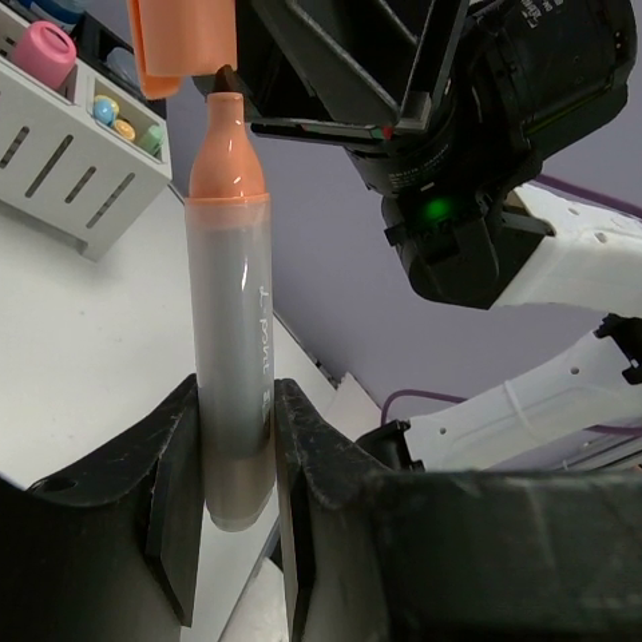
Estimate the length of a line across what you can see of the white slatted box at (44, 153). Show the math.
Actual size: about 14.6 cm
Edges: (19, 208), (86, 65)
Size in pixels = sqrt((86 - 19)^2 + (208 - 65)^2) = 158 px
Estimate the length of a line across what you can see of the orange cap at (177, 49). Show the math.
Actual size: about 2.2 cm
Edges: (135, 49), (236, 49)
Size in pixels = 236 - 135 = 101 px
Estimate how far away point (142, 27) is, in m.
0.11
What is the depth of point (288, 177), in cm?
75.8
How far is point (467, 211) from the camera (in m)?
0.26
